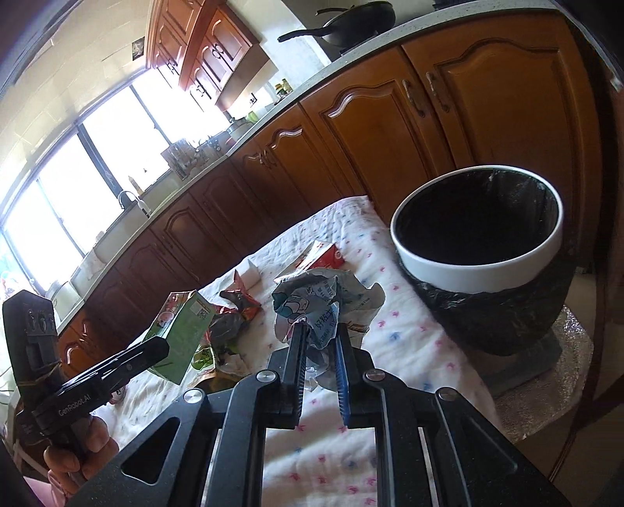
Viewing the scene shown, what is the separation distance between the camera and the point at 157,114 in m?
1.546

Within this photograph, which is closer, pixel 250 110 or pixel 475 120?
pixel 475 120

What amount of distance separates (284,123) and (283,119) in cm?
2.3

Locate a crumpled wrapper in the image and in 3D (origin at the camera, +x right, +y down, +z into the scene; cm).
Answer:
(323, 300), at (0.3, 1.7, 12.1)

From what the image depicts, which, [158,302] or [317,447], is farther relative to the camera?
[158,302]

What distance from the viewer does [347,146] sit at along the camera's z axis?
2.539 ft

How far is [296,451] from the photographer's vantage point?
0.152m

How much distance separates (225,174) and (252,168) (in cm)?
25.3

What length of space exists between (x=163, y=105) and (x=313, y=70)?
1.713 metres

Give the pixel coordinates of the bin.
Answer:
[479, 265]

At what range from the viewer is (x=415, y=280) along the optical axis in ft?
0.722

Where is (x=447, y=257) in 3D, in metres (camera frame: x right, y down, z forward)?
(0.186, -0.014, 0.306)

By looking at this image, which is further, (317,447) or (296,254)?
(296,254)

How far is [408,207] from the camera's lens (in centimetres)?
28.8

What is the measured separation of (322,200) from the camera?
1.148 meters

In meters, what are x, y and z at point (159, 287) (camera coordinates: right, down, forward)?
(-1.043, 0.131, 1.344)

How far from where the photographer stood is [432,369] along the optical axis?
0.149m

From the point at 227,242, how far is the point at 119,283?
2.734 feet

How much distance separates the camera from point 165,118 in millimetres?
1599

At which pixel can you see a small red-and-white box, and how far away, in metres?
[323, 253], 0.301 metres
